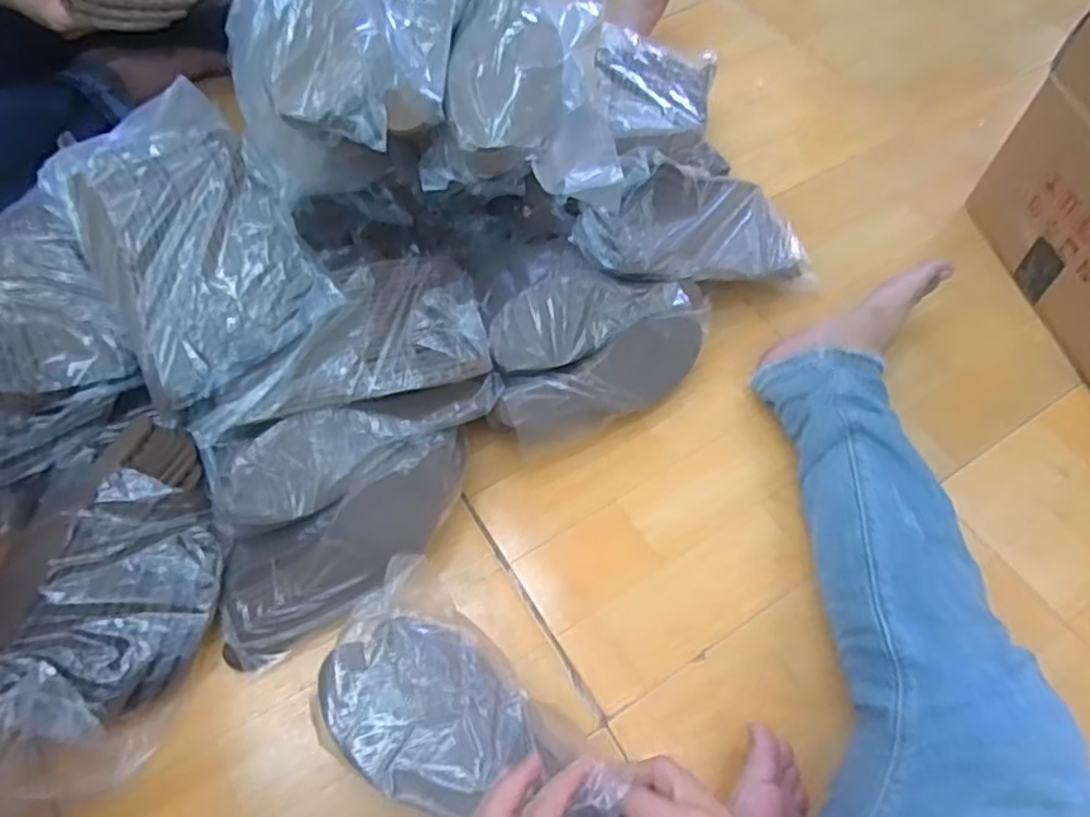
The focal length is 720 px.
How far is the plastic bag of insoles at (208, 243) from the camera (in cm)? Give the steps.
Edges: (118, 124), (261, 361)
Real size ≈ 24.4 cm
Size in the image = √((261 - 118)² + (361 - 124)²) = 277 px
Distance from the camera = focal length × real size / size in the image = 720 × 24.4 / 277 = 63.4 cm
